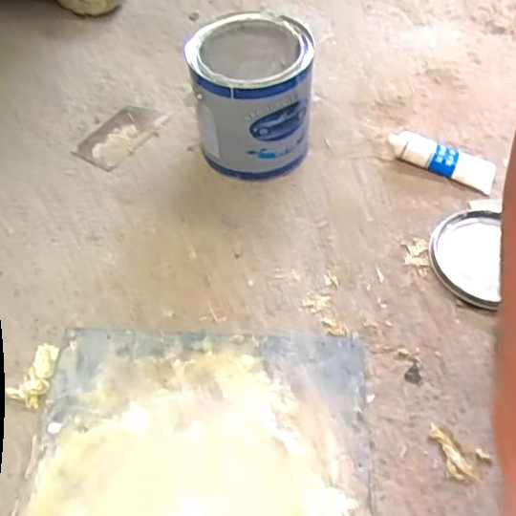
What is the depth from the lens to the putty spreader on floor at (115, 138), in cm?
80.7
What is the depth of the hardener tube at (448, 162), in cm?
75.0
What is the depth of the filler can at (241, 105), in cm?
71.8
